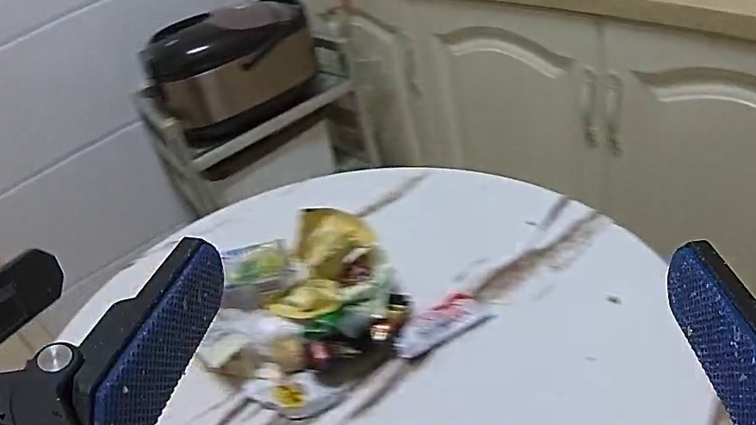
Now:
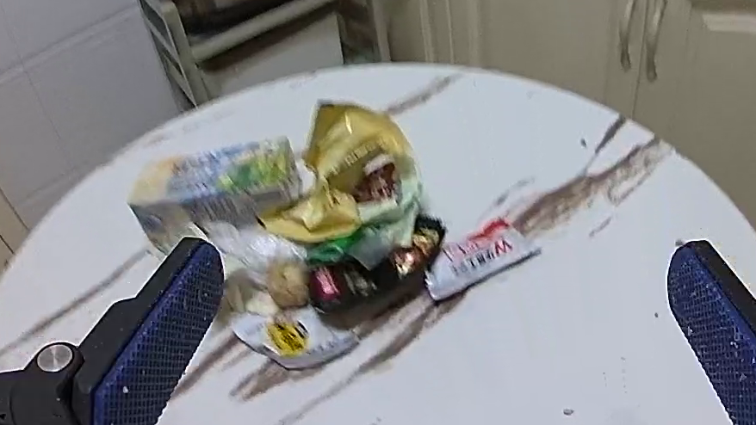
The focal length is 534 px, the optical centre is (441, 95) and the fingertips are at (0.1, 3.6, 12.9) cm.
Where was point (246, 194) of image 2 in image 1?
[251, 285]
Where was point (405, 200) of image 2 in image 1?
[378, 282]
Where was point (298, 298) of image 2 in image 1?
[297, 364]
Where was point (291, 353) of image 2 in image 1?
[293, 406]
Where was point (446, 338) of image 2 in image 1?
[418, 388]
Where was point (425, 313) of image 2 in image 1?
[400, 370]
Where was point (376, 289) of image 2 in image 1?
[359, 353]
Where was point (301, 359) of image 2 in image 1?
[301, 410]
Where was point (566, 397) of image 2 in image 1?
out of view
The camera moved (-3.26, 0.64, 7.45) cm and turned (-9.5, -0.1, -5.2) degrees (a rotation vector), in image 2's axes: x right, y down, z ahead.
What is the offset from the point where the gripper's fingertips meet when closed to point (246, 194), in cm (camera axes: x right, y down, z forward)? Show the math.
In image 1: (251, 285)
Lens distortion: too large to triangulate
Estimated depth: about 31.4 cm
Right of the camera: about -12.2 cm
Down from the camera: about 6.2 cm
From the fingertips = (right, down, depth) - fingertips = (-12.2, 6.2, 31.4) - (0.1, 3.6, 12.9) = (-12.3, 2.6, 18.5) cm
Between the fingers? no
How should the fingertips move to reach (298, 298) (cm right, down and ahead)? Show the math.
In image 1: (297, 364)
Lens distortion: too large to triangulate
Estimated depth: about 27.5 cm
Right of the camera: about -8.0 cm
Down from the camera: about 11.4 cm
From the fingertips = (right, down, depth) - fingertips = (-8.0, 11.4, 27.5) - (0.1, 3.6, 12.9) = (-8.1, 7.8, 14.6) cm
Between the fingers? no
